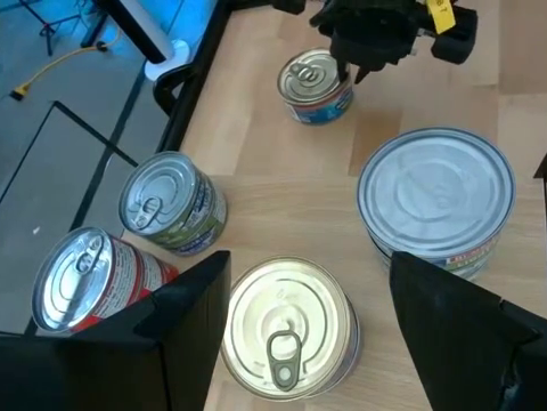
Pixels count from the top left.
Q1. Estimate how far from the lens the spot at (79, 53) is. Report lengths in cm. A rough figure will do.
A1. 250 cm

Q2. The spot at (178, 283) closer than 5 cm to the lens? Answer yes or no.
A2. no

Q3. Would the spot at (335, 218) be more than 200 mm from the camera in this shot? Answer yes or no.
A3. yes

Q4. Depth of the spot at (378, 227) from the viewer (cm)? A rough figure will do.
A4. 22 cm

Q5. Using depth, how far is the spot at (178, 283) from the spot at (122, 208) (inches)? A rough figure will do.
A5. 12 in

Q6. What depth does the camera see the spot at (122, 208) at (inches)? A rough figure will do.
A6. 14 in

